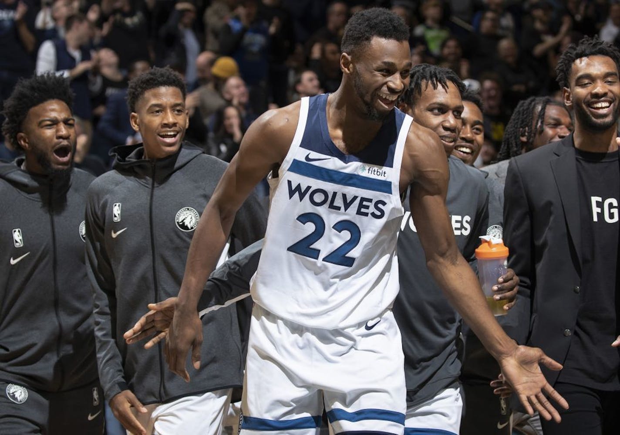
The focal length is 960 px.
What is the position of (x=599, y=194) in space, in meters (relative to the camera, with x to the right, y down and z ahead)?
(1.41, -0.11, 4.66)

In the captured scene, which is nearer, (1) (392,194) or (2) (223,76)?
(1) (392,194)

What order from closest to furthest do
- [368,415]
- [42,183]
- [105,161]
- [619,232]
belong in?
[368,415] < [619,232] < [42,183] < [105,161]

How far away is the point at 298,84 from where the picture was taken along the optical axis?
11.8 meters

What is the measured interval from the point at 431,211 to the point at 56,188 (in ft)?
8.68

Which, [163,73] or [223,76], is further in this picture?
[223,76]

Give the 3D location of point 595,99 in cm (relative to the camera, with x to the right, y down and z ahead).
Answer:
(141, -58, 473)

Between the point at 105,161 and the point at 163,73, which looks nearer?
the point at 163,73

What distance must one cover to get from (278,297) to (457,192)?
1453 millimetres

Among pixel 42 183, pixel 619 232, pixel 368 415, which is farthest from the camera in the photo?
pixel 42 183

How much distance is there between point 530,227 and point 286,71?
374 inches

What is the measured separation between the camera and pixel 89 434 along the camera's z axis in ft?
18.1

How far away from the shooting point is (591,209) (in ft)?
15.3

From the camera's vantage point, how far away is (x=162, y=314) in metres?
3.97

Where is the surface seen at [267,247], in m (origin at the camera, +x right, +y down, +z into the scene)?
(-0.17, 0.12, 3.77)

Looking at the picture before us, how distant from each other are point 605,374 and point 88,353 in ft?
9.24

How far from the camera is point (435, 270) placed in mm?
3830

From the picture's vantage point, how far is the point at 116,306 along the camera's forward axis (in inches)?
193

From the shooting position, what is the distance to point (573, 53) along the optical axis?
4984 millimetres

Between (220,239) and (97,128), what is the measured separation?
817 centimetres

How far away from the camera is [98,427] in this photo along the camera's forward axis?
556 centimetres

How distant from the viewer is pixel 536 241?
4703 millimetres

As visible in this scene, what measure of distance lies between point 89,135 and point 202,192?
6422mm
